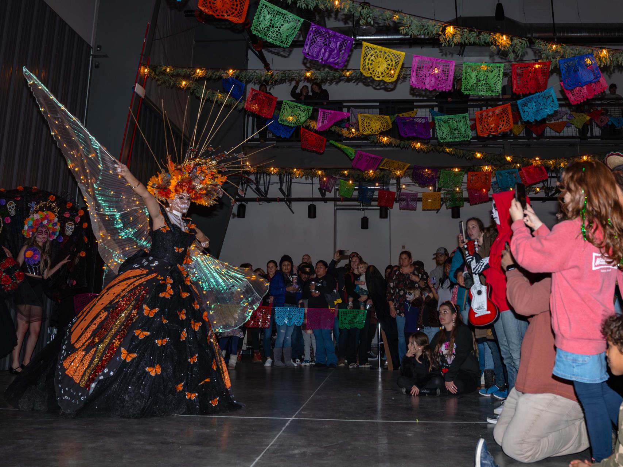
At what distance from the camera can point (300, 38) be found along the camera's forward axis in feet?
44.0

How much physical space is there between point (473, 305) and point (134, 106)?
542cm

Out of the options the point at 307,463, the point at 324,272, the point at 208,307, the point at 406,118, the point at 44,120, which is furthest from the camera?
the point at 406,118

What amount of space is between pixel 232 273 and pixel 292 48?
10795mm

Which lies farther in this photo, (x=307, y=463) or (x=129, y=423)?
(x=129, y=423)

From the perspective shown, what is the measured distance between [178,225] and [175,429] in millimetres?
1418

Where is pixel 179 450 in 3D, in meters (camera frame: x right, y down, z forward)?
(-0.63, 1.04, 2.52)

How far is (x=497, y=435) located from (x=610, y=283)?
1.08 metres

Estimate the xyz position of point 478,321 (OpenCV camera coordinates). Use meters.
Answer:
(1.25, 0.66, 3.91)

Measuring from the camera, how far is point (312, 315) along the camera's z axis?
759 cm

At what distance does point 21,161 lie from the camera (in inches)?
246

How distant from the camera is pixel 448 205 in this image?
1288 cm

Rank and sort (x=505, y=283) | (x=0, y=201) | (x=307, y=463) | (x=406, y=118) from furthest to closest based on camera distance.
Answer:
(x=406, y=118) → (x=0, y=201) → (x=505, y=283) → (x=307, y=463)

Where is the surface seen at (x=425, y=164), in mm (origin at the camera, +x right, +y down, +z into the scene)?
(2329, -1406, 10686)

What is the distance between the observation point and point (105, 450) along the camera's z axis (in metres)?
2.49

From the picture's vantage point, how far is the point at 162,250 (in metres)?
3.71

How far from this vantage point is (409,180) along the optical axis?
13505 mm

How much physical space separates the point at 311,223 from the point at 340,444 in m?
11.1

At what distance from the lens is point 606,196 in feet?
6.95

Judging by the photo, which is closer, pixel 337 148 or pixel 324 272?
pixel 324 272

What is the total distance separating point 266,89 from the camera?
1037 centimetres

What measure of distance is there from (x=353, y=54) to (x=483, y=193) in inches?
208

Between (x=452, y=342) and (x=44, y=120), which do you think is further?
(x=44, y=120)
